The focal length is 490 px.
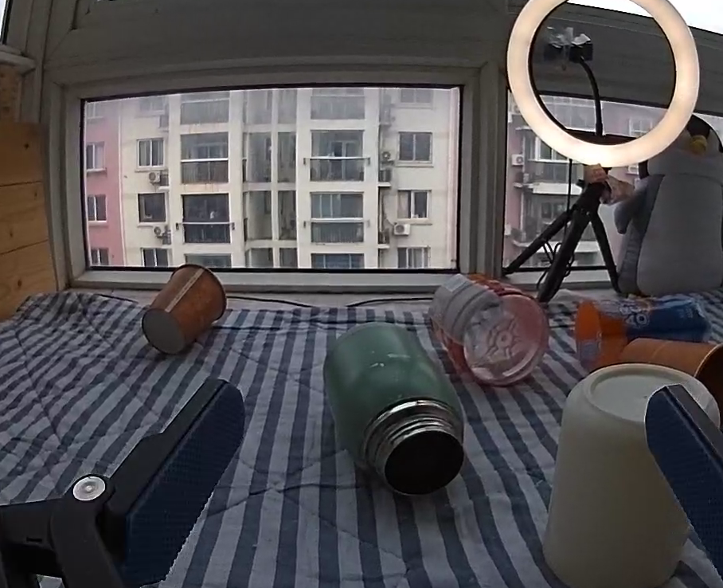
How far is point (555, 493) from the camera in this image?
19.2 cm

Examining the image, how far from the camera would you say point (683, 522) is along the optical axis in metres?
0.158

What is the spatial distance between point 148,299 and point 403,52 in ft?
1.671

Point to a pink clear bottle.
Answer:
(492, 333)

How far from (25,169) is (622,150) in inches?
33.26

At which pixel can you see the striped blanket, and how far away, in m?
[301, 572], 0.209 m

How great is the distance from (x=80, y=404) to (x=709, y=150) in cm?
82.9

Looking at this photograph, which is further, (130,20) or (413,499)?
(130,20)

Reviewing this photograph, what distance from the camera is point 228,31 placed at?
0.609 m

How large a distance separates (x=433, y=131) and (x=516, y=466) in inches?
21.51

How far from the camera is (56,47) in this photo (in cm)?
60.7

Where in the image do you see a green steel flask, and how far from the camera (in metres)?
(396, 405), 0.263 metres

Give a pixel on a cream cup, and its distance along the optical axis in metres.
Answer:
(611, 484), 0.161 metres

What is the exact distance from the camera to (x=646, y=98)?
0.592m

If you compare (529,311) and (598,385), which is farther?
(529,311)

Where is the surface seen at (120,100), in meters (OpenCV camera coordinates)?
(-0.408, -0.297, 0.692)

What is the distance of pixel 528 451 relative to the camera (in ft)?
0.995

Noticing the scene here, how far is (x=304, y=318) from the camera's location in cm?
56.7

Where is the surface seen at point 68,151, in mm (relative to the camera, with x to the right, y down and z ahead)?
(-494, -212, 680)

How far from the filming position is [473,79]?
639mm

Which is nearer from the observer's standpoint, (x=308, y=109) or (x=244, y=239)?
(x=308, y=109)
